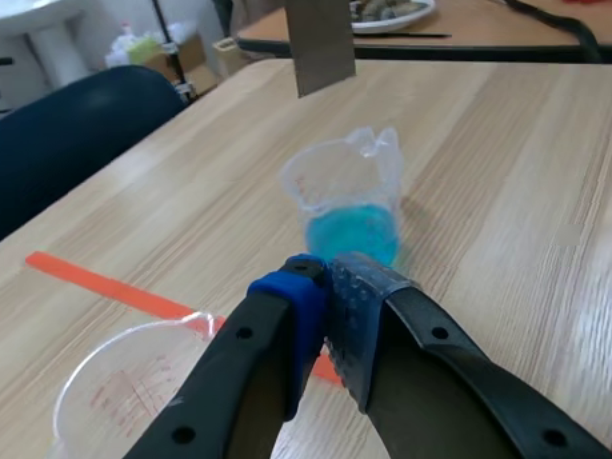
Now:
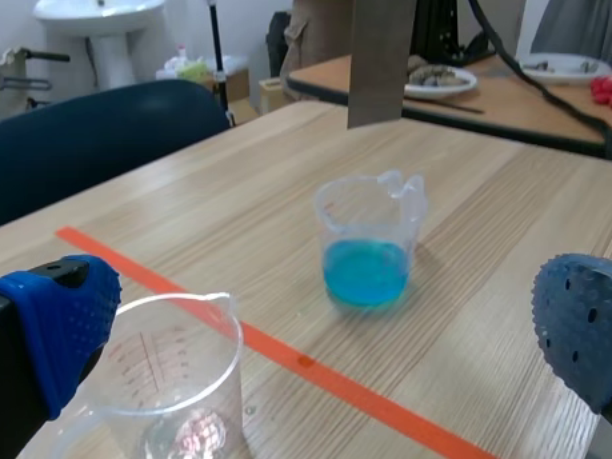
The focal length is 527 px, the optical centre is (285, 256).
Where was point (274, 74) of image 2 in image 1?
[226, 33]
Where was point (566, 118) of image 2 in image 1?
[535, 24]
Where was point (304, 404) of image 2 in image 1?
[313, 404]
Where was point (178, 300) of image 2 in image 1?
[152, 328]
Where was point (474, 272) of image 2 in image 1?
[467, 219]
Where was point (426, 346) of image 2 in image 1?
hidden
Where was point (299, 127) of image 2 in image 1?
[257, 91]
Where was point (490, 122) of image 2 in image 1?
[456, 45]
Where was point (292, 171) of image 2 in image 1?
[258, 142]
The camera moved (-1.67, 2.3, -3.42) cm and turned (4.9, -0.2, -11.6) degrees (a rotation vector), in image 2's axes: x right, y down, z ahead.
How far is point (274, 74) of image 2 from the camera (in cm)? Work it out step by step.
Match in image 1: (226, 33)
Lens distortion: small
With the camera's turn undone = (226, 33) rotated by (-4.9, 0.2, 11.6) degrees = (270, 77)
Shift in x = 270 - 274 = -4 px, too small to triangulate
Estimated depth: about 273.0 cm
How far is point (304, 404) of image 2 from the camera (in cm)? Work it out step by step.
Match in image 1: (313, 404)
Lens distortion: small
With the camera's turn undone = (313, 404) rotated by (-4.9, 0.2, 11.6) degrees = (280, 457)
Shift in y = 457 - 404 = 53 px
Pixels from centre = 457 - 256 = 201 px
Depth = (focal length * move down - pixels from centre * move ahead) / shift = (527 * 2.3 - 201 * (-3.42)) / 53 = (1212.1 - (-687.42)) / 53 = 1899.52 / 53 = 35.8 cm
